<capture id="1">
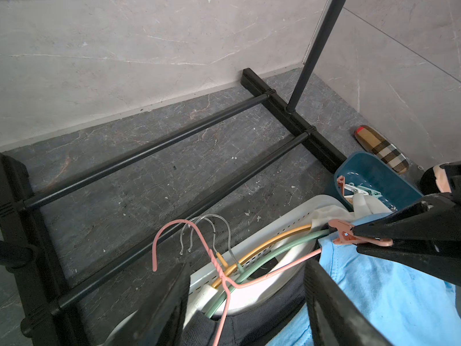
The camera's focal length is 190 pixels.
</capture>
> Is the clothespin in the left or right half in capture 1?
Right
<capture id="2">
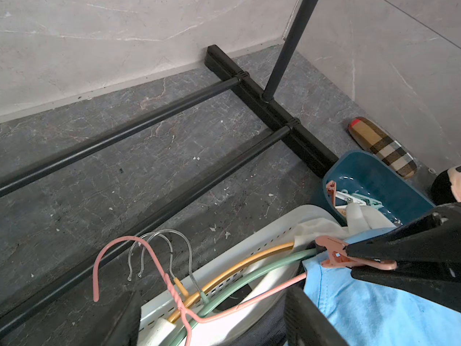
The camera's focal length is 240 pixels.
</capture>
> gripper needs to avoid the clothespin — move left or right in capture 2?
Left
